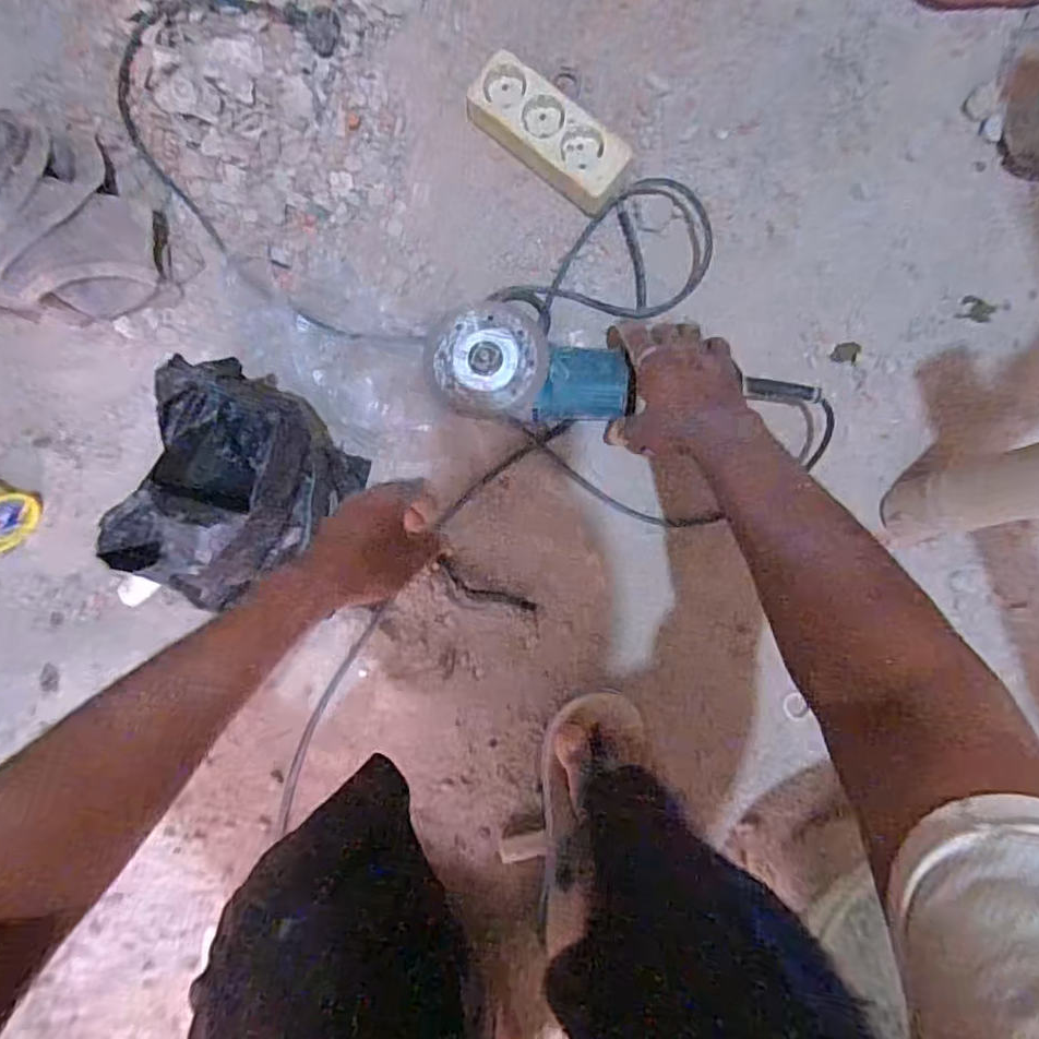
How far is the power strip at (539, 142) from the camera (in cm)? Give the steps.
Endpoints: (476, 76), (618, 188)
Real size ≈ 16.7 cm
Apparent size = √((618 - 476)² + (188 - 76)²) = 181 px
Focal length ≈ 670 px
Distance from the camera = focal length × real size / apparent size = 670 × 16.7 / 181 = 61.8 cm
